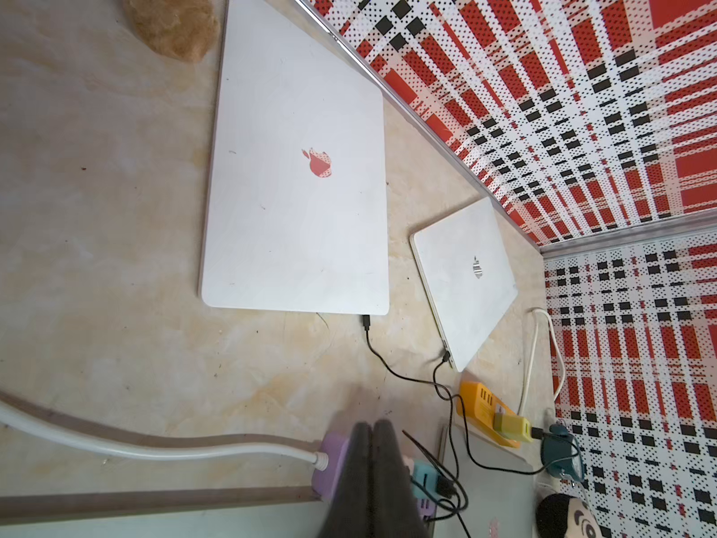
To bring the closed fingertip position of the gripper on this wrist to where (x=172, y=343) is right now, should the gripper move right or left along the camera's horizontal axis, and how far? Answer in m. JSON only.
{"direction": "left", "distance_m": 0.142}

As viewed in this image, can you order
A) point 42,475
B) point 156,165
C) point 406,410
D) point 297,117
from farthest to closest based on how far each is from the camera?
point 406,410 > point 297,117 > point 156,165 > point 42,475

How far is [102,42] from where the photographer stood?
23.2 cm

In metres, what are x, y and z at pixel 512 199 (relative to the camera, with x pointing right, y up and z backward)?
(0.390, 0.164, -0.744)

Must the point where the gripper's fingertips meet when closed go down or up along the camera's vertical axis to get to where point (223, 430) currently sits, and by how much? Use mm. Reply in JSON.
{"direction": "down", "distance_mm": 70}

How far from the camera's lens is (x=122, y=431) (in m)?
0.21

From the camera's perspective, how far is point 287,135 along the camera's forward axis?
0.32 metres

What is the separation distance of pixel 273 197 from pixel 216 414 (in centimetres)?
18.0

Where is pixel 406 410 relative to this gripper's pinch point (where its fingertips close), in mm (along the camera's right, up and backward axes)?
(58, -120, -289)

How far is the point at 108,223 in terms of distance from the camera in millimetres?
218

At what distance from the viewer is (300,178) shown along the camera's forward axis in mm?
316

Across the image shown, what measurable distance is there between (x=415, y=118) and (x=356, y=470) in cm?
57.9

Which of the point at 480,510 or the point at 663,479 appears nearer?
the point at 480,510

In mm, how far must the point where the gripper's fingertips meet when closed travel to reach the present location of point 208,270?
199

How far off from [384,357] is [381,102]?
33.1cm

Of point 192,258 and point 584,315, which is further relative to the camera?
point 584,315

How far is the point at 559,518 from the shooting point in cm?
53.1

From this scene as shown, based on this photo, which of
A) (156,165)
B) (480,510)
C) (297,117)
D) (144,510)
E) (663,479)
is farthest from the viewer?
(663,479)

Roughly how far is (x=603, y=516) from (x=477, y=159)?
2.628 feet

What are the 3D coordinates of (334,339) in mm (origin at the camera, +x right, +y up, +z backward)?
(-24, -71, -328)

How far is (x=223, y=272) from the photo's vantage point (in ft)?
0.82

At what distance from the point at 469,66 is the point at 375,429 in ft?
1.79

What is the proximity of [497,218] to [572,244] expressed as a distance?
0.35 m

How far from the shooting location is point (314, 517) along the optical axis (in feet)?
0.89

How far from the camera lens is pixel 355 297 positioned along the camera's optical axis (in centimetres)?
34.0

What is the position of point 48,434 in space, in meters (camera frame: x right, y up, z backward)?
(-0.178, -0.089, -0.182)
